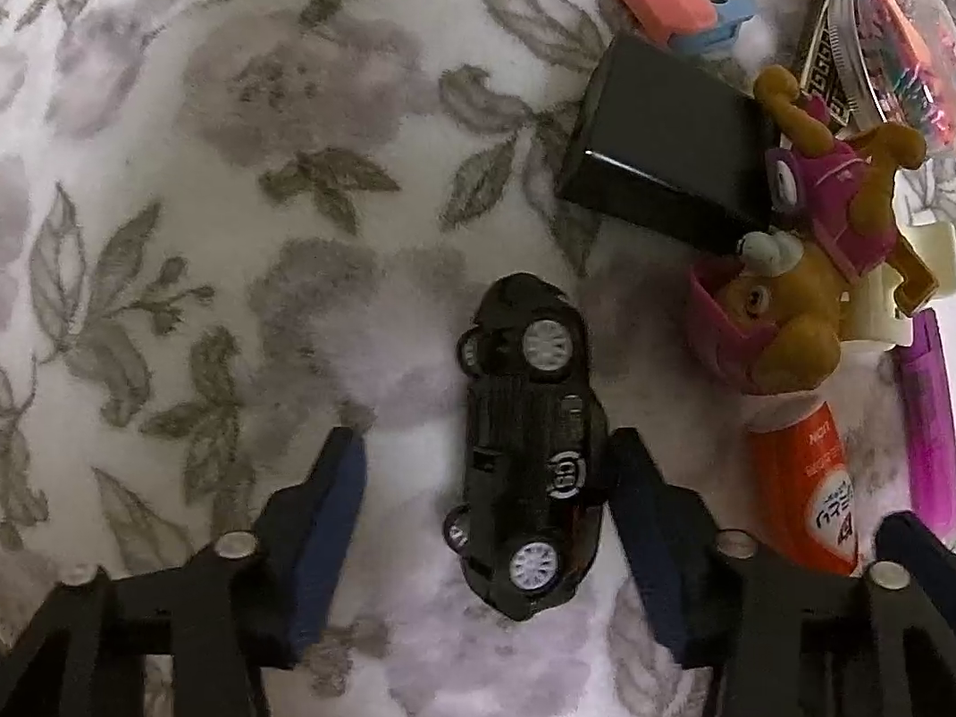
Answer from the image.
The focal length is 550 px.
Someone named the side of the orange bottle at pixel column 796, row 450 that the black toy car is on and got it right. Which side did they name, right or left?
left
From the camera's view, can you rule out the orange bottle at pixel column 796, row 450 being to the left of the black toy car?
yes
